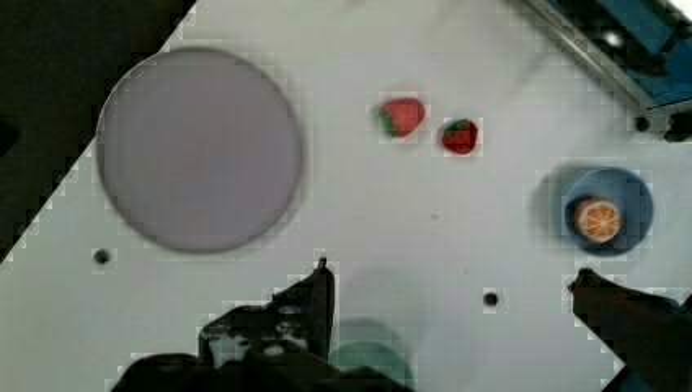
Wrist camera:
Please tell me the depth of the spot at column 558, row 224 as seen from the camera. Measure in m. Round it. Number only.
0.60
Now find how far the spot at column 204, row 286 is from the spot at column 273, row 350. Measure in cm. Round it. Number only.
52
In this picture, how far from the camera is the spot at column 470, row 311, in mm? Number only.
601
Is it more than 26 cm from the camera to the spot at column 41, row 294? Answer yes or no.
Yes
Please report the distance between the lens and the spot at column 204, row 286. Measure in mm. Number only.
591
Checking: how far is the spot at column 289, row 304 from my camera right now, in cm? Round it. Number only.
13
